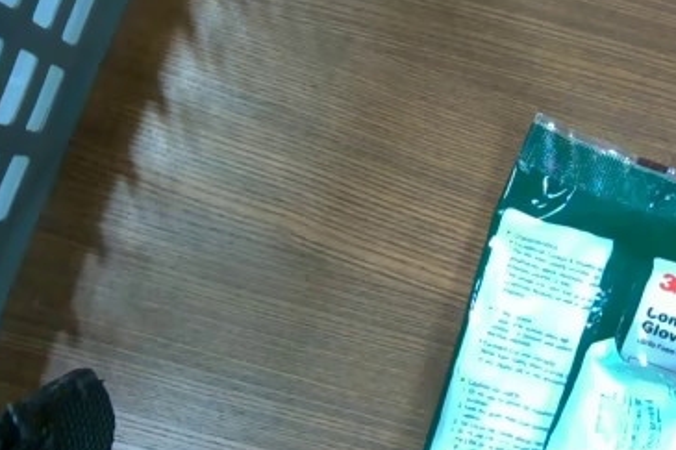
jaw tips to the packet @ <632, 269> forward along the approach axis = 15.7 cm
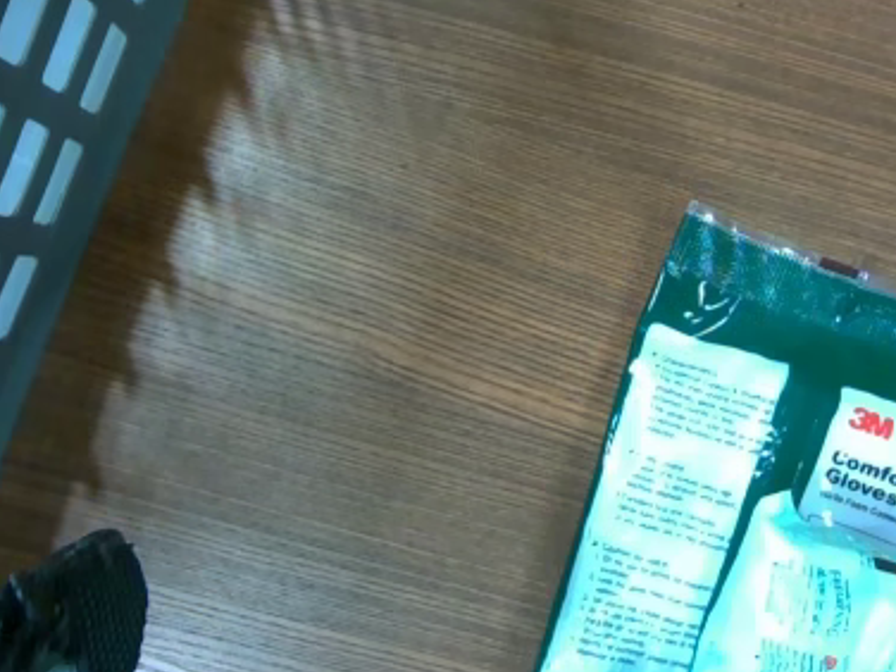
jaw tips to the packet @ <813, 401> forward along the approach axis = 15.7 cm
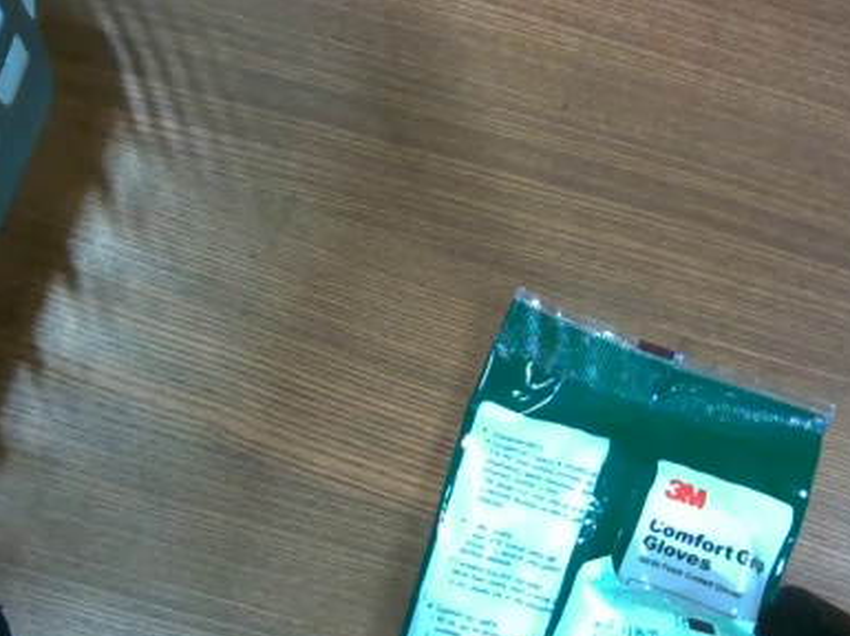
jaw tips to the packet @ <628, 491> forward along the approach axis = 15.4 cm
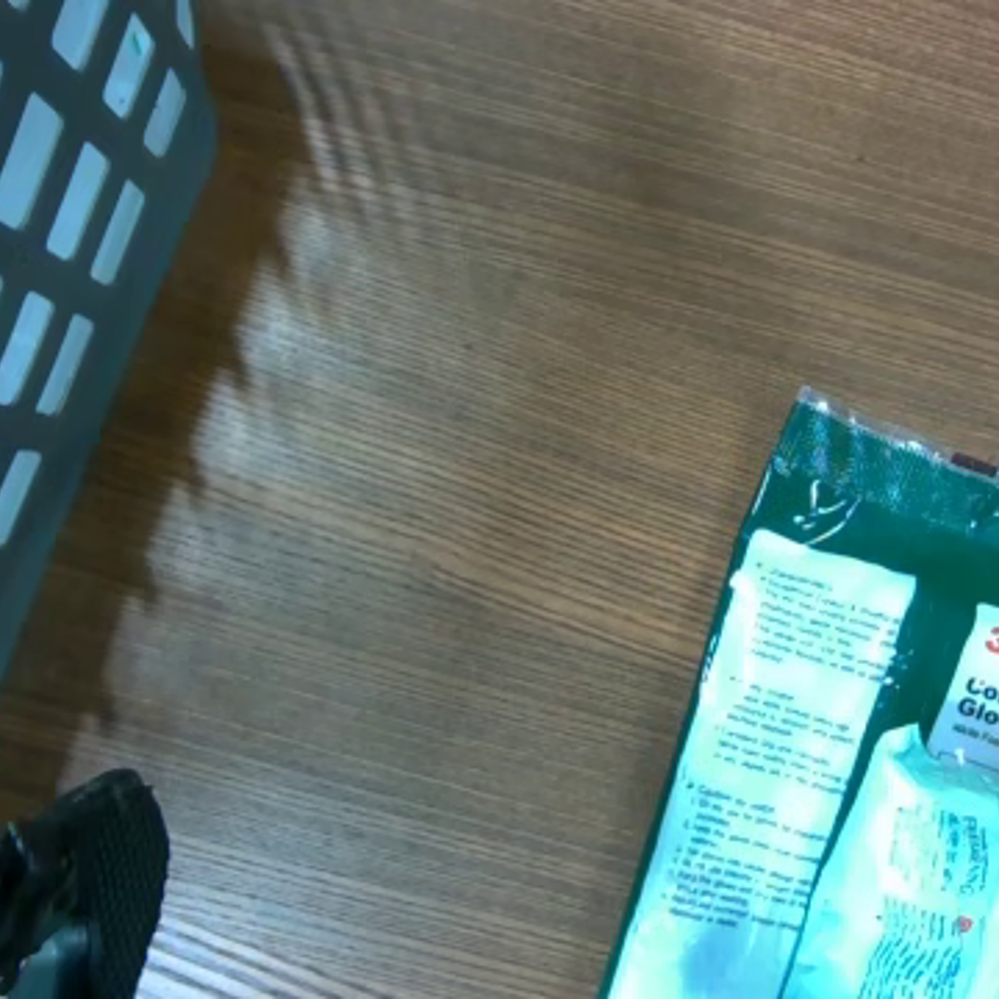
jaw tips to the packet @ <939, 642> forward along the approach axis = 15.5 cm
